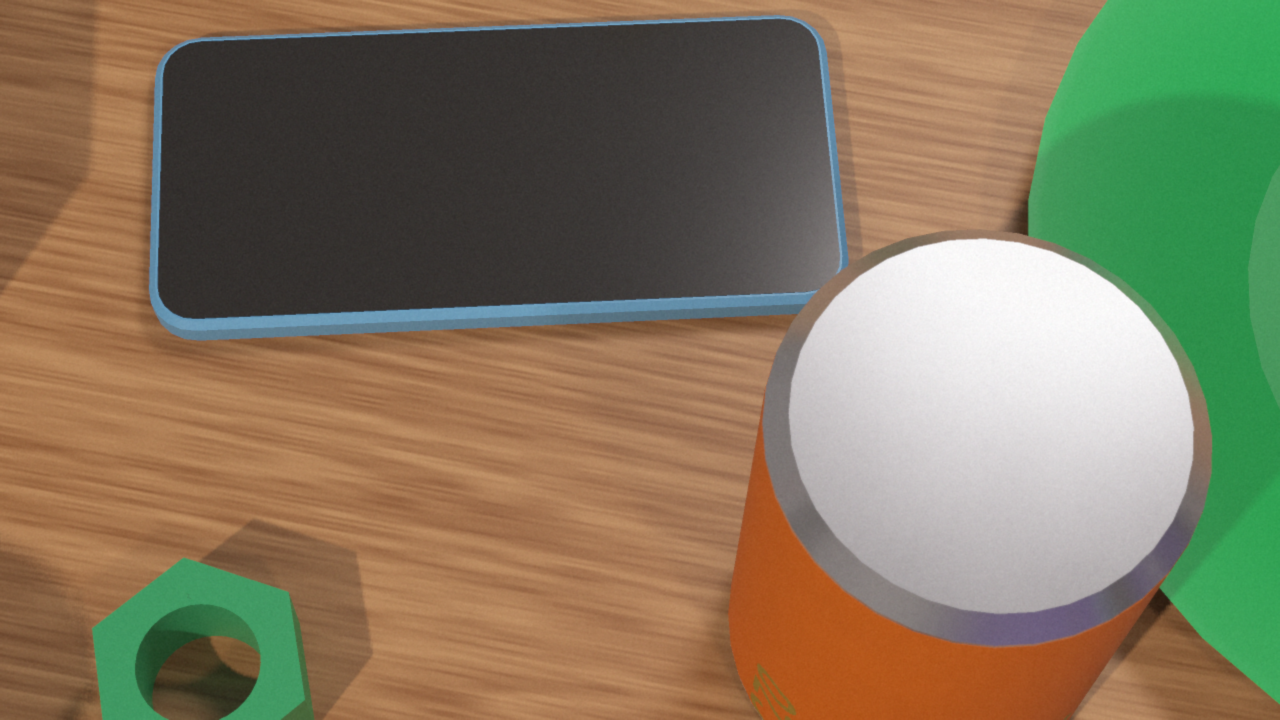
How far back from the lens is the phone at <493, 177>?
a) 91.1cm
b) 280.1cm
c) 159.8cm
d) 52.0cm
Answer: d
From this vantage point, how far off is the can at <962, 485>?
a) 75.5cm
b) 19.5cm
c) 38.3cm
d) 148.8cm
Answer: c
I want the one farther from the camera, the spot at pixel <1069, 78> or the spot at pixel <1098, 583>.
a) the spot at pixel <1069, 78>
b) the spot at pixel <1098, 583>
Answer: a
Give me the depth of the spot at pixel <1026, 644>.
a) 7.9cm
b) 37.7cm
c) 82.1cm
d) 17.3cm
Answer: b
What's the spatial distance between the can at <962, 485> and the phone at <493, 177>?
a) 17.1cm
b) 32.2cm
Answer: a
Estimate how far the spot at pixel <1098, 583> lies from the spot at pixel <1145, 250> in the physical scene.
a) 15.1cm
b) 5.9cm
c) 9.4cm
d) 3.7cm
Answer: a
Give the depth of the spot at pixel <1189, 632> relative to the camera.
a) 79.1cm
b) 18.7cm
c) 30.3cm
d) 48.9cm
Answer: d
